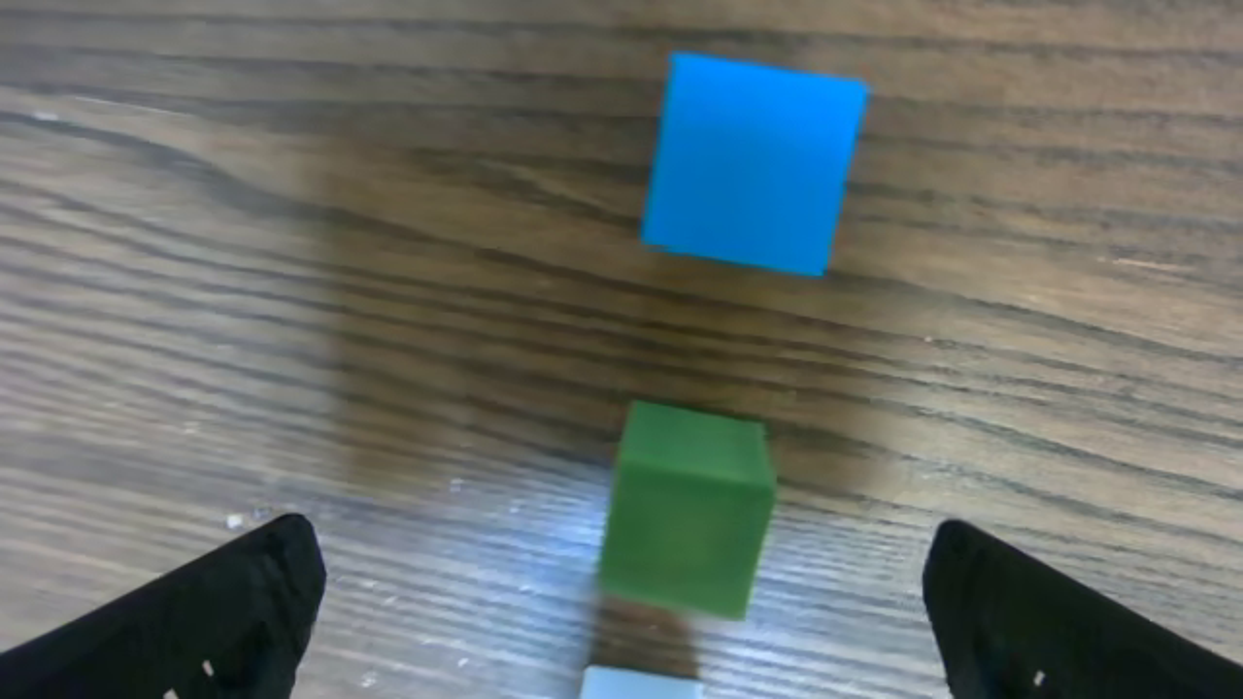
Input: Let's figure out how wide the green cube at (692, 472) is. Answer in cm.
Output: 2.5cm
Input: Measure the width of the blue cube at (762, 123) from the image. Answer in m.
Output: 0.025m
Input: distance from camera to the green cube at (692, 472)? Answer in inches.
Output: 3.9in
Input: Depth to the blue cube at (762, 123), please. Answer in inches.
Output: 3.3in
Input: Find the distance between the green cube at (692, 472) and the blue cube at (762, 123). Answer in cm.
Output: 5.2cm
